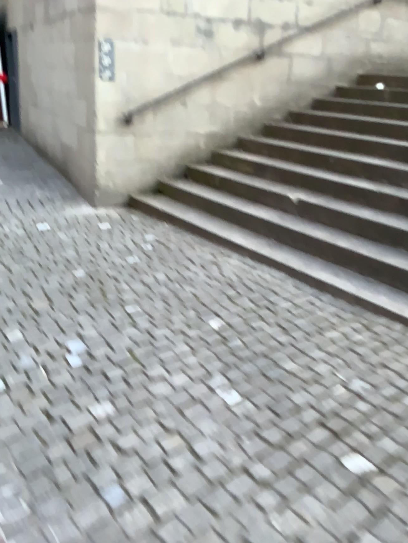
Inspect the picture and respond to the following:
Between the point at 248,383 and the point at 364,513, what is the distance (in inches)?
31.6

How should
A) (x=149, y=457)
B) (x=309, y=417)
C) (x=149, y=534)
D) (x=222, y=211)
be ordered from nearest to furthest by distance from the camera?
(x=149, y=534)
(x=149, y=457)
(x=309, y=417)
(x=222, y=211)

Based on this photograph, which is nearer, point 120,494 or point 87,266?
point 120,494

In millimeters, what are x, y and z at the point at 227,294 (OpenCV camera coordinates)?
(155, 154, 3331)

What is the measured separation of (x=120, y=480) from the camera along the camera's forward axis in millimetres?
1797

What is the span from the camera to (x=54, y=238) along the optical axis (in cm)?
436

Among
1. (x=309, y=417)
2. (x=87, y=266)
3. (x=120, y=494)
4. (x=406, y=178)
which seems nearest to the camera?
(x=120, y=494)

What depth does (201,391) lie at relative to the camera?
228cm

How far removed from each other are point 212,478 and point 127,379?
72 cm

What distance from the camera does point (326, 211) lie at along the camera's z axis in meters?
4.16

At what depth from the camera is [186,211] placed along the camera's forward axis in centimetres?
475

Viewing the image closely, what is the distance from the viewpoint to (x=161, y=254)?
408 centimetres

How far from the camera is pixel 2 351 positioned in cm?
256

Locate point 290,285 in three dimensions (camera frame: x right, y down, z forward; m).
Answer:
(0.61, 0.09, 3.48)

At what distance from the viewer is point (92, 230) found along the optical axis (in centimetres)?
458

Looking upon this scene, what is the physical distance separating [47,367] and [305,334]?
1.39 meters

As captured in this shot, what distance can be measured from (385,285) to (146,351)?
1.69 meters

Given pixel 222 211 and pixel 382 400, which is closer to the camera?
pixel 382 400

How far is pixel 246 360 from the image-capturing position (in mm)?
2544

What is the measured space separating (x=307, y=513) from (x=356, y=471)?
288 mm

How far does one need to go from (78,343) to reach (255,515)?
54.0 inches

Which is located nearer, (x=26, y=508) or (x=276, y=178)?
(x=26, y=508)

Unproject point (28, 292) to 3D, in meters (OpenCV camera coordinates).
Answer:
(-1.16, 0.14, 3.30)
